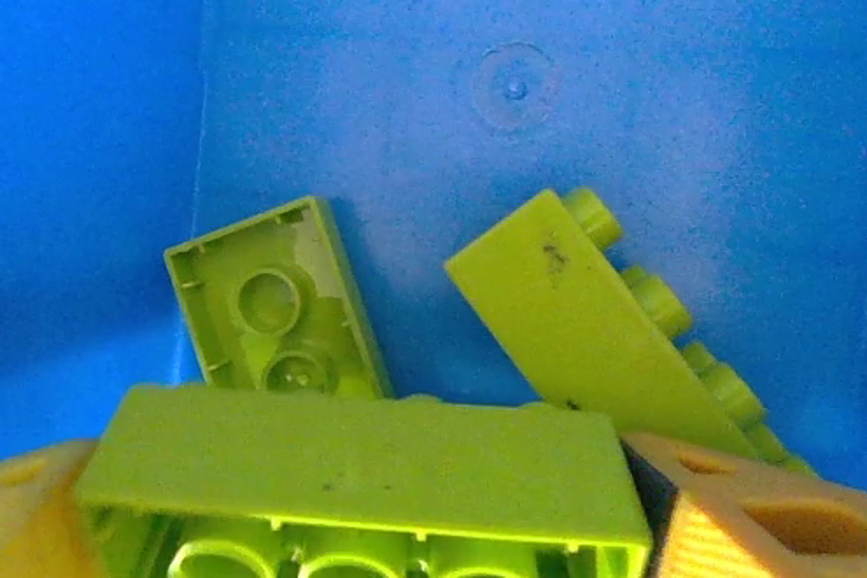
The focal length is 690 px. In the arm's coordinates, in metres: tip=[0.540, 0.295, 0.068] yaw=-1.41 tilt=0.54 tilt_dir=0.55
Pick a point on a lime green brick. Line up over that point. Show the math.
Lime green brick: at (372, 468)
Where the gripper would land: (356, 475)
Gap right in the picture ≈ 0.005 m
Gap up in the picture ≈ 0.006 m
Picture right, in the arm's axes = (cos(yaw), sin(yaw)) = (cos(-1.41), sin(-1.41)) = (0.160, -0.987)
Picture up, in the arm's axes = (-sin(yaw), cos(yaw)) = (0.987, 0.160)
Move = gap right × picture right + gap up × picture up = 0.005 × (0.160, -0.987) + 0.006 × (0.987, 0.160) = (0.007, -0.004) m
Goal = tip + move = (0.540, 0.295) + (0.007, -0.004) = (0.547, 0.291) m
Distance to move = √(0.007² + (-0.004)²) = 0.008 m
Lined up before the move (within 0.02 m)? 0.008 < 0.02, so yes
